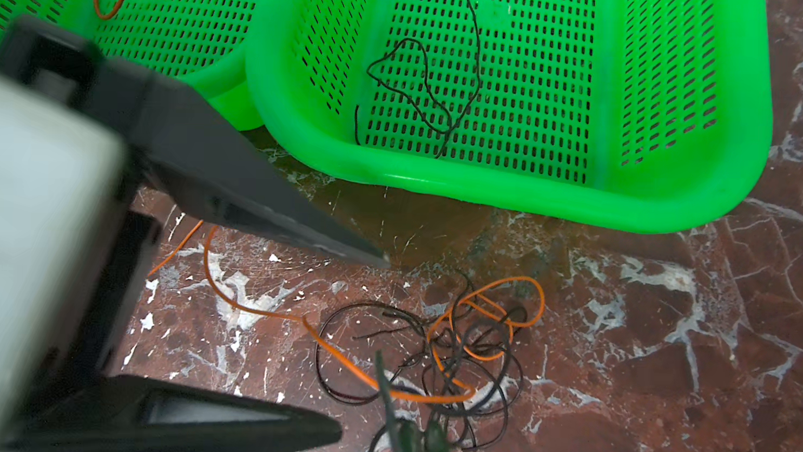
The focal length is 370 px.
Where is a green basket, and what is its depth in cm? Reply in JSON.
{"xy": [614, 129], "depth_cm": 27.3}
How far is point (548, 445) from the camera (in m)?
0.232
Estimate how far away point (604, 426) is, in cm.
23.3
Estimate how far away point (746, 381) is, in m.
0.238
